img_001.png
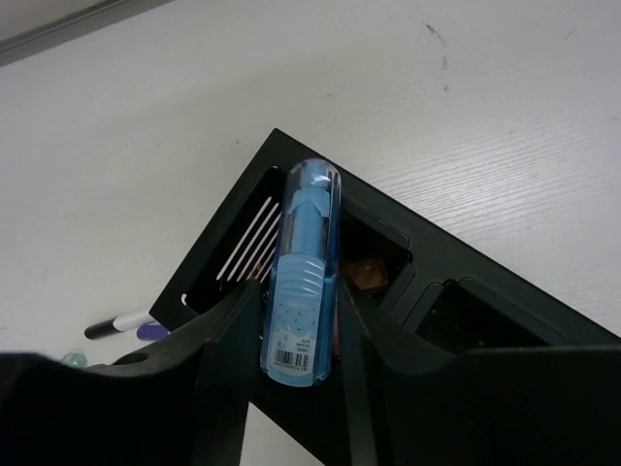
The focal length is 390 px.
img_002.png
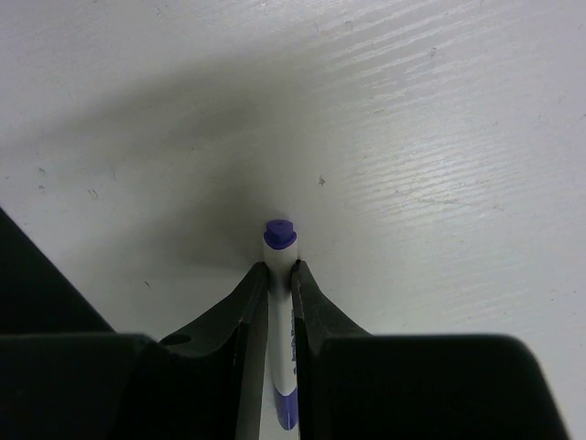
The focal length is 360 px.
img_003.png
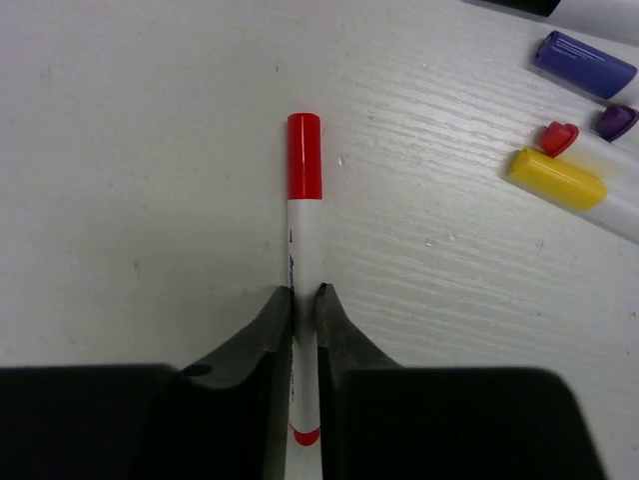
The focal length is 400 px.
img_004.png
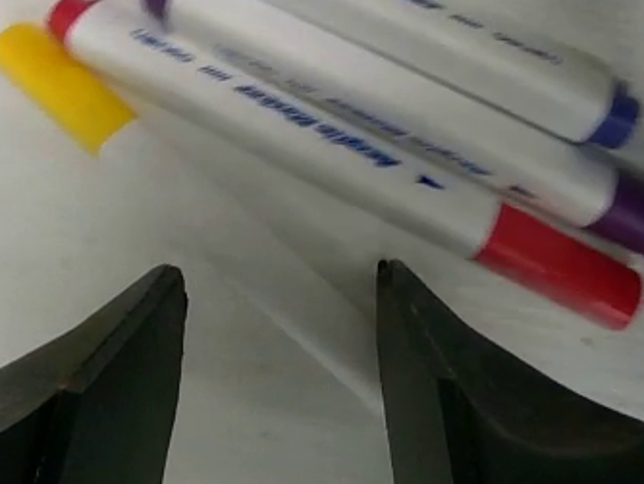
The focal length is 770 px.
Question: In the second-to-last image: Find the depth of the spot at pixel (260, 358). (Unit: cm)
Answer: The camera sees the spot at pixel (260, 358) at a depth of 8.0 centimeters.

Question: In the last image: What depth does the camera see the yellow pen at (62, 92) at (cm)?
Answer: The depth of the yellow pen at (62, 92) is 14.8 centimeters.

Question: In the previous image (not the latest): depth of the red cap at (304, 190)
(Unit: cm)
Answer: Relative to the camera, the red cap at (304, 190) sits at a depth of 14.3 centimeters.

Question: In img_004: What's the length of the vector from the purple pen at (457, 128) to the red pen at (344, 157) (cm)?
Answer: The distance of the purple pen at (457, 128) from the red pen at (344, 157) is about 2.1 centimeters.

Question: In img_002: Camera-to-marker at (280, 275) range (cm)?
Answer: The distance between the lens and the marker at (280, 275) is 14.1 centimeters.

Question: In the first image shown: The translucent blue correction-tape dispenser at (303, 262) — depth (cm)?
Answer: The depth of the translucent blue correction-tape dispenser at (303, 262) is 13.7 centimeters.

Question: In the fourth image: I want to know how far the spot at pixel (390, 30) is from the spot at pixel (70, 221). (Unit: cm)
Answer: distance from the spot at pixel (390, 30) to the spot at pixel (70, 221) is roughly 7.7 centimeters

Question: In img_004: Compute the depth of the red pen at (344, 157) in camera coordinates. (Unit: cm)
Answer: Seen from the camera, the red pen at (344, 157) lies at a depth of 14.0 centimeters.

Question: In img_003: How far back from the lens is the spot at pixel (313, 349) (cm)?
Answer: The distance from the camera to the spot at pixel (313, 349) comes out to 14.9 centimeters.

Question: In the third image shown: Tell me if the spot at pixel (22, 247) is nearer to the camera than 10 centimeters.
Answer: No.

